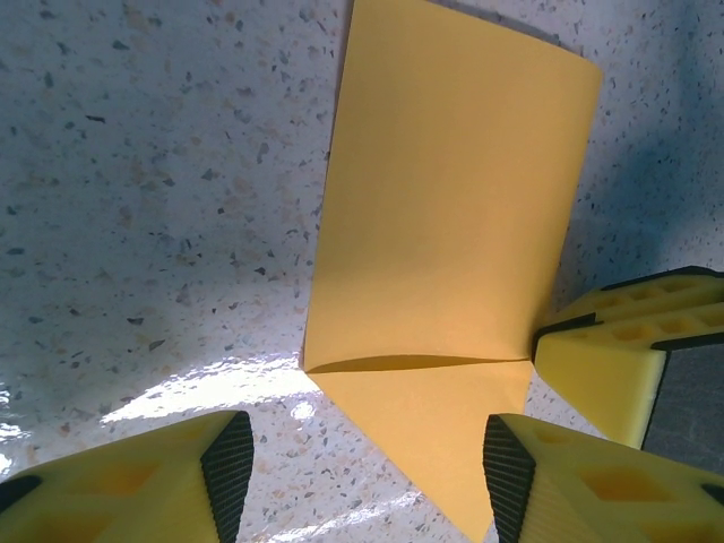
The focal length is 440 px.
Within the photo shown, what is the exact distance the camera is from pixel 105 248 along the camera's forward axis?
94 mm

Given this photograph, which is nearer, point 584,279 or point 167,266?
point 167,266

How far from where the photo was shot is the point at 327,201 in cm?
11.8

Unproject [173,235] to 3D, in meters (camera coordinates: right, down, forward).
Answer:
(-0.043, -0.008, 0.101)

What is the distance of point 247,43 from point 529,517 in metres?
0.110

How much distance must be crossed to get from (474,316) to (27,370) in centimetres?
12.6

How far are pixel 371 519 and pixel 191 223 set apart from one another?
12.2cm

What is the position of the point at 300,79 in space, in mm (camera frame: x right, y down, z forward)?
(-15, -46, 106)

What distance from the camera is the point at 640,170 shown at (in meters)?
0.186

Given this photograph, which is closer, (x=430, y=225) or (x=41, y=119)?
(x=41, y=119)

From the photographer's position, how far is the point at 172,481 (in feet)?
0.208

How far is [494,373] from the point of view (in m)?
0.164

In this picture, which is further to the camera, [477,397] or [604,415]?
[477,397]

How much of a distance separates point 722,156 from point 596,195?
0.100m

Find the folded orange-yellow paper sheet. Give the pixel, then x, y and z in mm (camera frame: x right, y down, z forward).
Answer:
[453, 204], at (29, -21, 138)

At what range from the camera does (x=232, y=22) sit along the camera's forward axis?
0.314 feet

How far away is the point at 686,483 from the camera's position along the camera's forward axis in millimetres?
62

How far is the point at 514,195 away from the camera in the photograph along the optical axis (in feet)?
0.489
